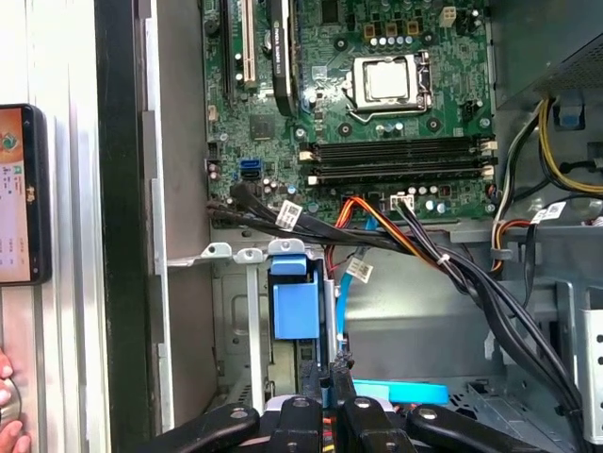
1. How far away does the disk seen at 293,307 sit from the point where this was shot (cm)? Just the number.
17.9
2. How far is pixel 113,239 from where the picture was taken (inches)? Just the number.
6.5
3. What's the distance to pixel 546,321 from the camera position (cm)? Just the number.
30.8
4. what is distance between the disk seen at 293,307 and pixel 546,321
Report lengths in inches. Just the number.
9.8
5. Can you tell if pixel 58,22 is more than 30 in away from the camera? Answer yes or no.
no
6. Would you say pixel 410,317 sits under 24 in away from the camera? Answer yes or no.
yes
